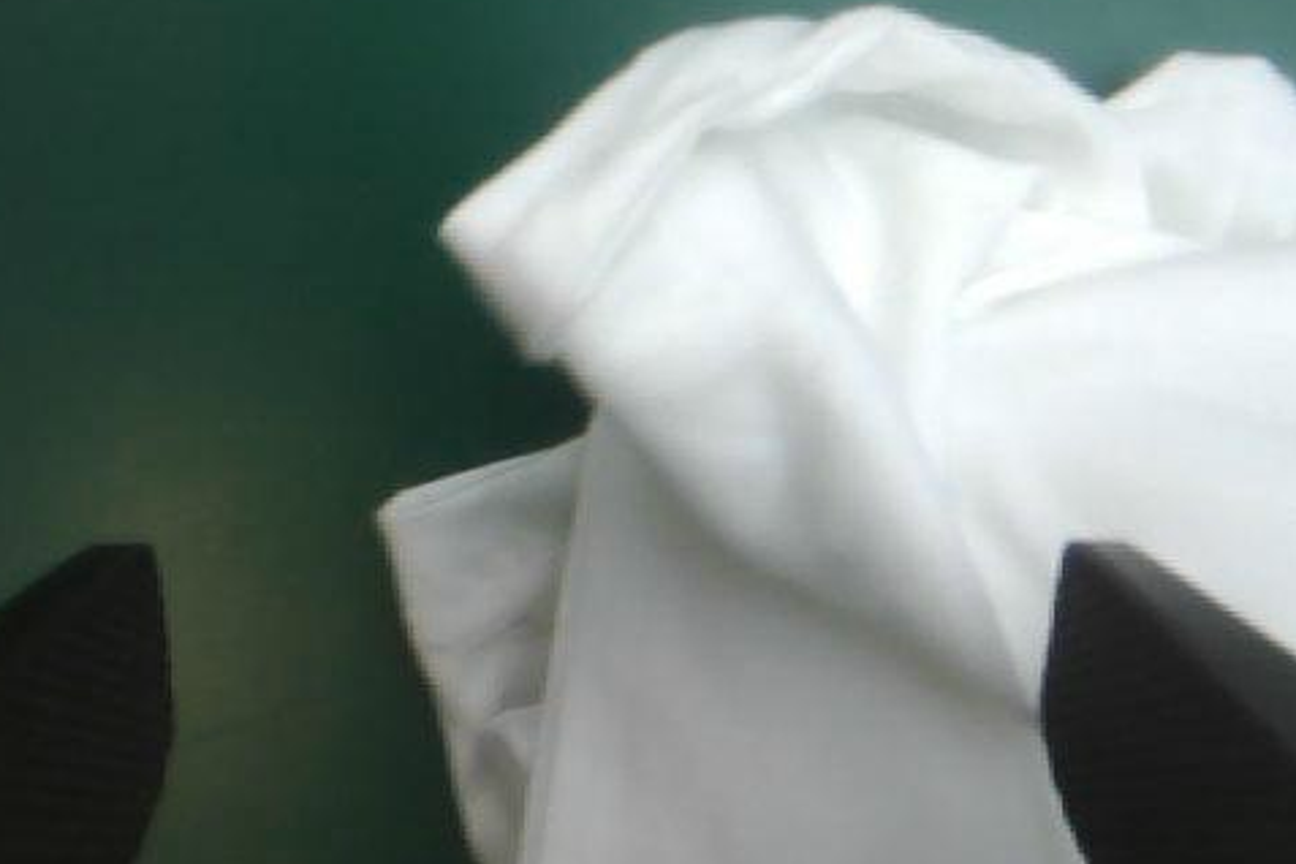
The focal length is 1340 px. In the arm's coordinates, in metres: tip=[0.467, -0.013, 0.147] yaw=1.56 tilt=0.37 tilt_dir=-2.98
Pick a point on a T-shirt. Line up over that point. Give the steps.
T-shirt: at (887, 512)
Where the gripper would land: (641, 533)
Offset right in the image ~ 0.028 m
Offset up in the image ~ 0.005 m
Image right, in the arm's axes = (cos(yaw), sin(yaw)) = (cos(1.56), sin(1.56)) = (0.011, 1.000)
Image up, in the arm's axes = (-sin(yaw), cos(yaw)) = (-1.000, 0.011)
Move = offset right * image right + offset up * image up = 0.028 * (0.011, 1.000) + 0.005 * (-1.000, 0.011) = (-0.005, 0.028) m
Target = tip + move = (0.467, -0.013) + (-0.005, 0.028) = (0.462, 0.015) m
Distance to move = sqrt((-0.005)**2 + 0.028**2) = 0.028 m
Already lined up (within 0.02 m)? 0.028 >= 0.02, so no
